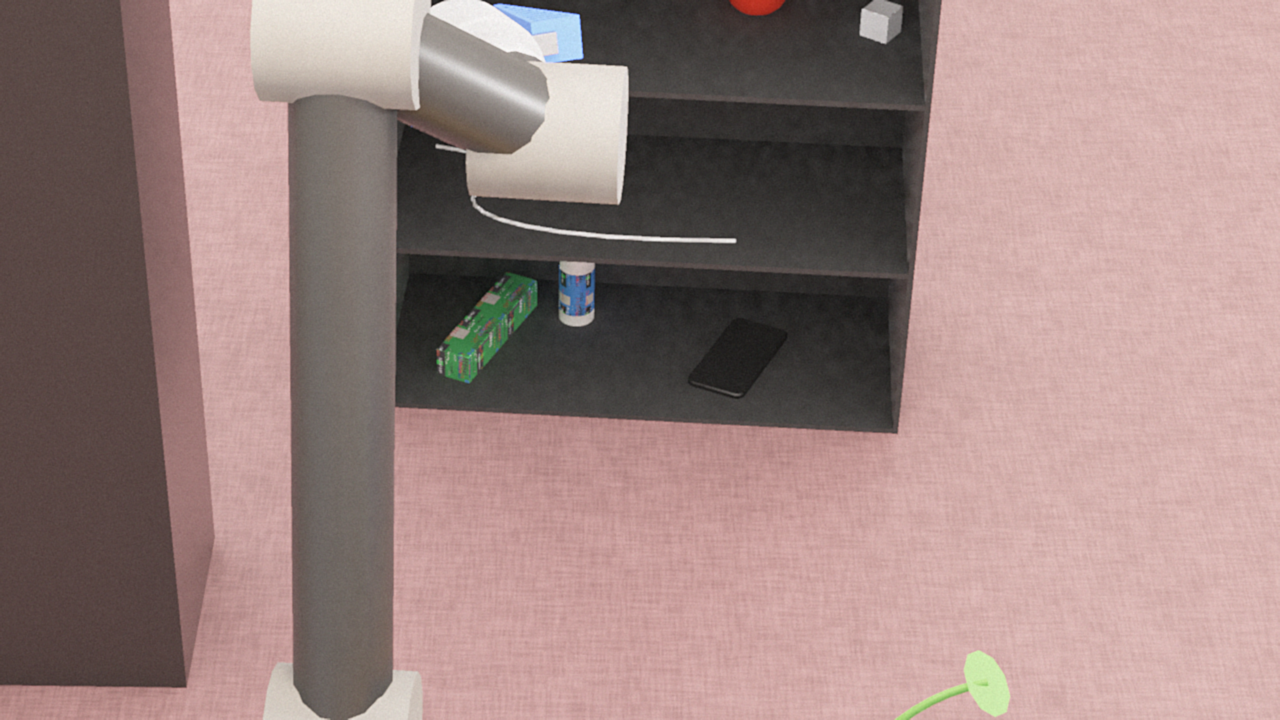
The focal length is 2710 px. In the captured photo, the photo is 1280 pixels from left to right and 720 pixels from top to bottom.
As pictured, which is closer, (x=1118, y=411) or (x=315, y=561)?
(x=315, y=561)

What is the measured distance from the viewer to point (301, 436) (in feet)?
4.771

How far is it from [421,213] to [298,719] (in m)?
1.847

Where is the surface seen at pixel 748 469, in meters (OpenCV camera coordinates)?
(0.133, 0.134, 3.310)

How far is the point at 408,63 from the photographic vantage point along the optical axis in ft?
4.447

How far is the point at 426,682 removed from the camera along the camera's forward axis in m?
2.984

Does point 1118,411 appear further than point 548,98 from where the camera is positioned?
Yes

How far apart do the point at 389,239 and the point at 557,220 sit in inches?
74.65

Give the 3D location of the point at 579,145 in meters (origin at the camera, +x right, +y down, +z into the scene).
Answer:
(-0.032, -0.114, 1.433)

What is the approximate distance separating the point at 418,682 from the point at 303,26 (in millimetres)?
407

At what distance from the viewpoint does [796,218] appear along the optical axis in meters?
3.331

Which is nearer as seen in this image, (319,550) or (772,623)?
(319,550)

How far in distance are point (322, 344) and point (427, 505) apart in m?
1.822

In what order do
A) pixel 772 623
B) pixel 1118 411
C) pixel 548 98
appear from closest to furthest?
pixel 548 98 → pixel 772 623 → pixel 1118 411

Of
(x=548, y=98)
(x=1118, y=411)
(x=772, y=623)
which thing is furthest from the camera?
(x=1118, y=411)

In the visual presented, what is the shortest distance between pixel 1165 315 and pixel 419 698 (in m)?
2.217

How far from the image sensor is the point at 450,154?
3432 millimetres

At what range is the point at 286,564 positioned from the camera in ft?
10.306

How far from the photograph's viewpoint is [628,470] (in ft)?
10.833

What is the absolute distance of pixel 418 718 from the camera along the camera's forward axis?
1.564m

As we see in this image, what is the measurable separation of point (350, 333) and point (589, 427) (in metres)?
1.951

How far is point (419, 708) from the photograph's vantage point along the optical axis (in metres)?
1.566

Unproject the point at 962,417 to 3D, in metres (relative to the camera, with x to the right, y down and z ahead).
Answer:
(0.406, 0.072, 3.407)
